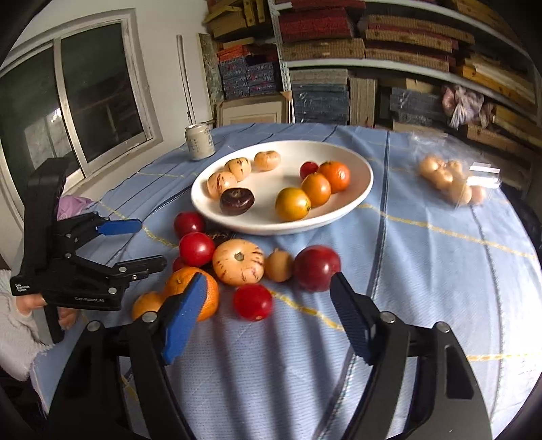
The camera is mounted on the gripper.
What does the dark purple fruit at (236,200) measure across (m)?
0.043 m

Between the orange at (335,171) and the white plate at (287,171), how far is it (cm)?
10.9 cm

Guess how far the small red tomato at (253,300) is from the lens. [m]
0.145 m

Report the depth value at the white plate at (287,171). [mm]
339 mm

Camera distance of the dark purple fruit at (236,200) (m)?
0.250 m

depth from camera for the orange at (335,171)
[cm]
24.6 cm

